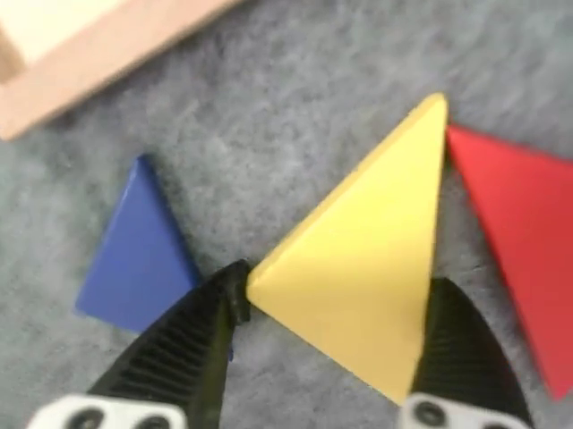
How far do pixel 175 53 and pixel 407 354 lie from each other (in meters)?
0.106

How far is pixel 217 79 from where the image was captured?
0.328 ft

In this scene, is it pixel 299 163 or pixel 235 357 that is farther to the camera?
pixel 235 357

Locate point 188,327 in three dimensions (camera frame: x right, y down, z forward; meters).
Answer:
(-0.023, 0.028, 0.098)

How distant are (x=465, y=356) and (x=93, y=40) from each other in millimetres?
105

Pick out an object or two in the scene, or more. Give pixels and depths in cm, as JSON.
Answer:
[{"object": "yellow triangle", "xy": [367, 278], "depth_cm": 11.3}, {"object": "blue triangle", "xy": [135, 259], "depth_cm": 11.4}, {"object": "red triangle", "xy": [524, 223], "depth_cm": 10.5}]

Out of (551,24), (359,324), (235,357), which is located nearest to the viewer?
(551,24)

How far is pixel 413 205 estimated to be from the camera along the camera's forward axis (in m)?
0.103

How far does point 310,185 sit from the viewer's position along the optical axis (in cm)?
11.2

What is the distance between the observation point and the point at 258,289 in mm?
115

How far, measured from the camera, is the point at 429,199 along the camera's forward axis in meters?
0.103

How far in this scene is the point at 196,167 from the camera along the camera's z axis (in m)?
0.111

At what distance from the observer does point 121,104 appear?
0.103m

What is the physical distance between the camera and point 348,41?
0.095 metres

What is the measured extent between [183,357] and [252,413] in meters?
0.081

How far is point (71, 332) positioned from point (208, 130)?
87 mm

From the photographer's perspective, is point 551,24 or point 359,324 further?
point 359,324

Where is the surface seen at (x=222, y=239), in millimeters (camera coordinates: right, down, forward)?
(-18, 9, 121)
